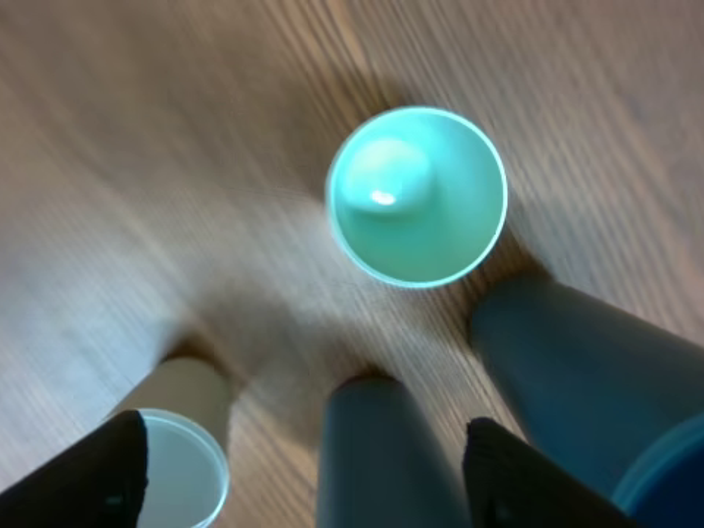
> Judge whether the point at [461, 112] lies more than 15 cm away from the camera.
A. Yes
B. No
A.
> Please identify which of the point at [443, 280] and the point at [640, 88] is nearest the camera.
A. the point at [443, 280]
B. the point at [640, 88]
A.
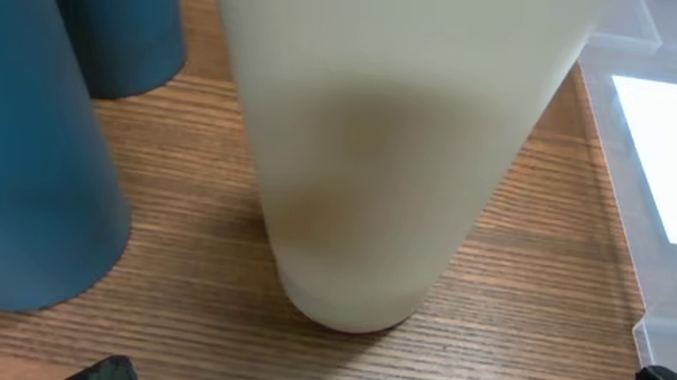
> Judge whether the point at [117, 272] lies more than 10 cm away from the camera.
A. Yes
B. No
A.
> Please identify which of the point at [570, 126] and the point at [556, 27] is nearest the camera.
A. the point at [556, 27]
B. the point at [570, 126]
A.
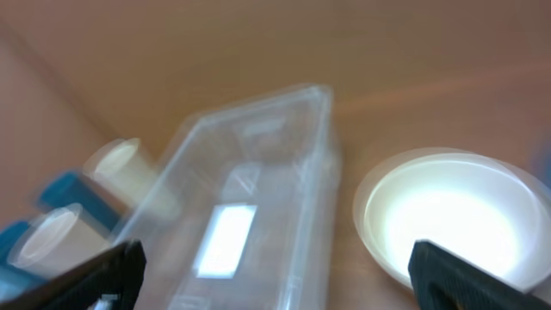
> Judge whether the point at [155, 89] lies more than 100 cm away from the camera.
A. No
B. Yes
A.
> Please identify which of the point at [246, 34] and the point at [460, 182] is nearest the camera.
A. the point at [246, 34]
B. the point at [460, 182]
B.
